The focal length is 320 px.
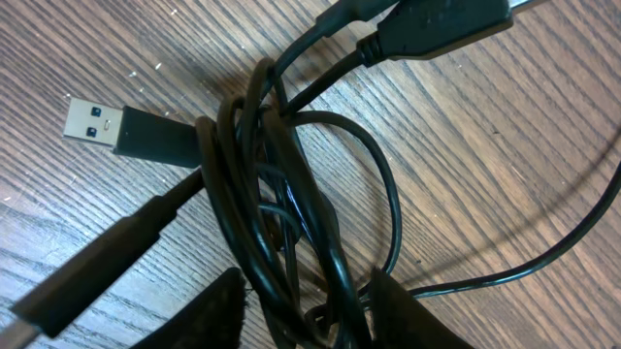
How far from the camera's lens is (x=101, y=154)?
135 mm

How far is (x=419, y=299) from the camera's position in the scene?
17.5 centimetres

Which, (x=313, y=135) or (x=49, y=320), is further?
(x=313, y=135)

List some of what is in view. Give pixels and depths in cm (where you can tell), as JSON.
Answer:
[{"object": "cables", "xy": [281, 184]}, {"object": "silver-tipped USB plug", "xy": [97, 122], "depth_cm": 8.7}]

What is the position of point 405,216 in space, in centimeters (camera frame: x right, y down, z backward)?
(4.8, 2.2, -16.4)

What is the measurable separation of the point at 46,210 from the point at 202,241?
0.219 feet

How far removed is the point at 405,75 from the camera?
15.1 cm

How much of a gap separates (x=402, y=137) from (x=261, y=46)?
0.079 meters

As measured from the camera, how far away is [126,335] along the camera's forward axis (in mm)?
150

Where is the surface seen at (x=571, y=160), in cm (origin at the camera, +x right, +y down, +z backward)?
(14.6, -0.8, -17.5)

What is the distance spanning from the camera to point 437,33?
7.4 centimetres

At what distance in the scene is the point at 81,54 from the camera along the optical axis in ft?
0.416

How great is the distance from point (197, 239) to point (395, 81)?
120 mm

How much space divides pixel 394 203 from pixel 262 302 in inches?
3.82

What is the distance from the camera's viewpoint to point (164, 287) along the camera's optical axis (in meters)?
0.149

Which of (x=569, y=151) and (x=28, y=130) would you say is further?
(x=569, y=151)

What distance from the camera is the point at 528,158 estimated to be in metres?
0.171

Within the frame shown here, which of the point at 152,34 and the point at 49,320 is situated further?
the point at 152,34
